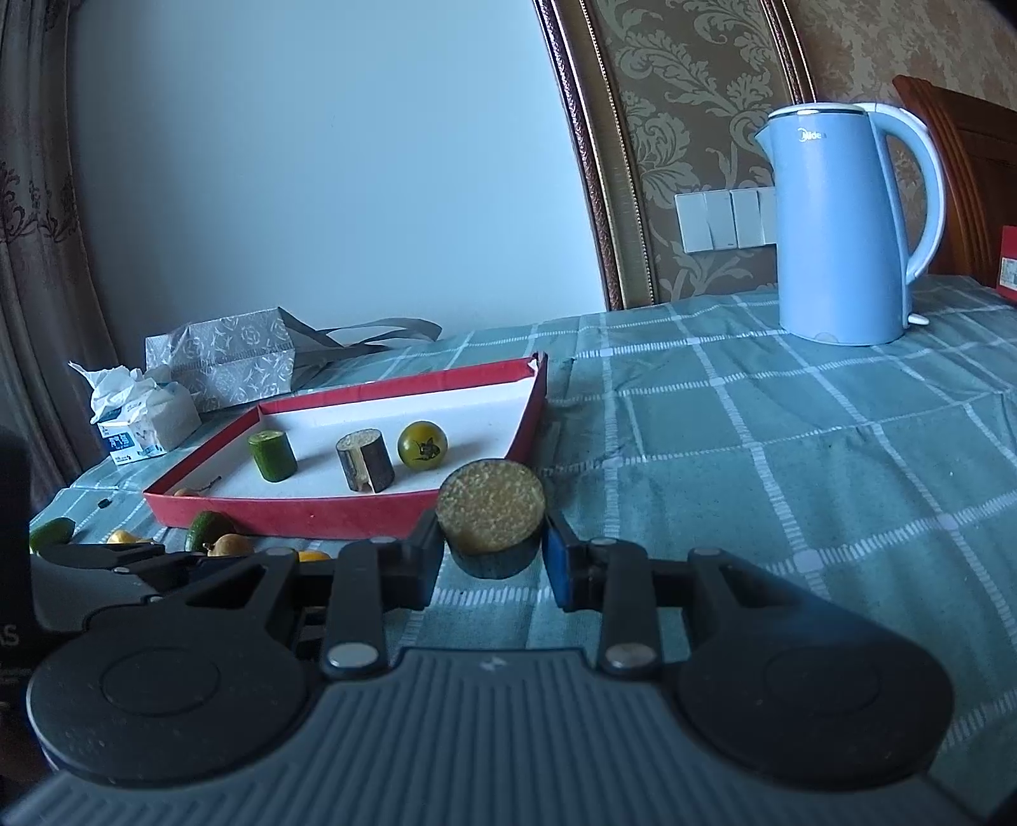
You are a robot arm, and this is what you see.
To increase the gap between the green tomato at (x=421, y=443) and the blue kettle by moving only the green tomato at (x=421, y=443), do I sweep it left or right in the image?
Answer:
left
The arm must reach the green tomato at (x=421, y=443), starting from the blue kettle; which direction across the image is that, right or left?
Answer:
left
